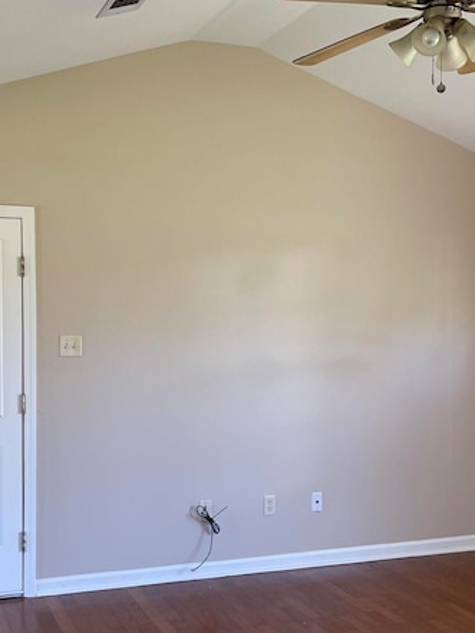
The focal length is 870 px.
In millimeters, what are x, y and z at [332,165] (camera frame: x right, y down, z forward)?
(577, -915, 5265)

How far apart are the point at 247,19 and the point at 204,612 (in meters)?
3.06

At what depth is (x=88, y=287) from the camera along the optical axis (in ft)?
15.7

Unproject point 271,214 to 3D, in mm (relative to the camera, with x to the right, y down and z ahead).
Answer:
(205, -602, 5134)

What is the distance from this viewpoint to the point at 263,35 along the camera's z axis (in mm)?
4827

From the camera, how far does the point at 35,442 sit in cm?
468

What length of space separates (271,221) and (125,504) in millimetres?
1829

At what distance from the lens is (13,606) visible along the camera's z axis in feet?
14.9

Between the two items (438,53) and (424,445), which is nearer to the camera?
(438,53)

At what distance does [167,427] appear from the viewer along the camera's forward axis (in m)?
4.91

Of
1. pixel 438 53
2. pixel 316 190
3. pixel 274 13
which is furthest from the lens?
pixel 316 190

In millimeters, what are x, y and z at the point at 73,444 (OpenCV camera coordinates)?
(-889, 696, 4748)

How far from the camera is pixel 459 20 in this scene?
8.89 feet

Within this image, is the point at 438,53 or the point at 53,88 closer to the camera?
the point at 438,53

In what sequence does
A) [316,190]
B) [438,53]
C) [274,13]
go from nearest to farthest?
[438,53]
[274,13]
[316,190]

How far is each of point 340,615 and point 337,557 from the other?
0.90 metres

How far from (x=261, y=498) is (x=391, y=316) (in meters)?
1.38

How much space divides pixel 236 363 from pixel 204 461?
1.93ft

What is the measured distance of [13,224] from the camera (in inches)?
183

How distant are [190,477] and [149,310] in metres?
0.98

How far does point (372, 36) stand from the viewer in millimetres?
2926

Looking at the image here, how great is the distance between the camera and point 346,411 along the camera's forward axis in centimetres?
527

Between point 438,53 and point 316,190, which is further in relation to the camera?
point 316,190
